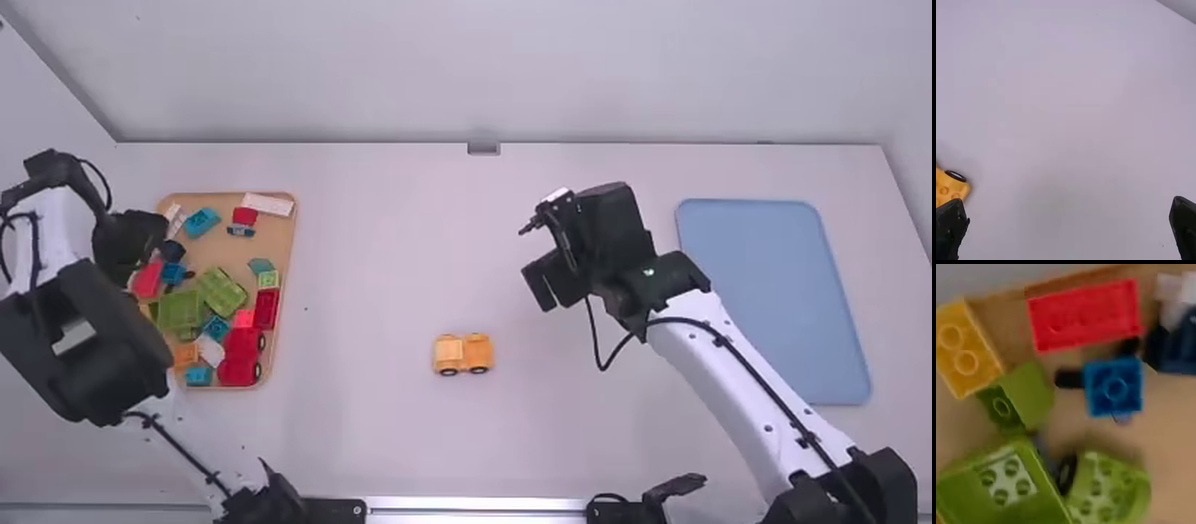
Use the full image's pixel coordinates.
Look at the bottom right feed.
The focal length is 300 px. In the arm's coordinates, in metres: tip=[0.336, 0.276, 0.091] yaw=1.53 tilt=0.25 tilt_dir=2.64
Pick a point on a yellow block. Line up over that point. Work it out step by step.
Yellow block: at (956, 349)
Going straight down, the gripper lands at: (1049, 425)
Gap right in the picture ≈ -0.052 m
Gap up in the picture ≈ 0.053 m
Picture right, in the arm's axes = (cos(yaw), sin(yaw)) = (cos(1.53), sin(1.53)) = (0.041, 0.999)
Picture up, in the arm's axes = (-sin(yaw), cos(yaw)) = (-0.999, 0.041)
Move = gap right · picture right + gap up · picture up = -0.052 · (0.041, 0.999) + 0.053 · (-0.999, 0.041) = (-0.055, -0.050) m
Target = tip + move = (0.336, 0.276) + (-0.055, -0.050) = (0.281, 0.226) m
Length of the move = √((-0.055)² + (-0.050)²) = 0.074 m
Lined up before moving (within 0.02 m)? 0.074 ≥ 0.02, so no
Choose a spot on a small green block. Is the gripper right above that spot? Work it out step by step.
Small green block: at (1027, 395)
Going straight down, the gripper lands at: (1049, 425)
Gap right in the picture ≈ -0.014 m
Gap up in the picture ≈ 0.024 m
Picture right, in the arm's axes = (cos(yaw), sin(yaw)) = (cos(1.53), sin(1.53)) = (0.041, 0.999)
Picture up, in the arm's axes = (-sin(yaw), cos(yaw)) = (-0.999, 0.041)
Move = gap right · picture right + gap up · picture up = -0.014 · (0.041, 0.999) + 0.024 · (-0.999, 0.041) = (-0.025, -0.013) m
Target = tip + move = (0.336, 0.276) + (-0.025, -0.013) = (0.311, 0.263) m
Length of the move = √((-0.025)² + (-0.013)²) = 0.028 m
Lined up (within 0.02 m)? 0.028 ≥ 0.02, so no
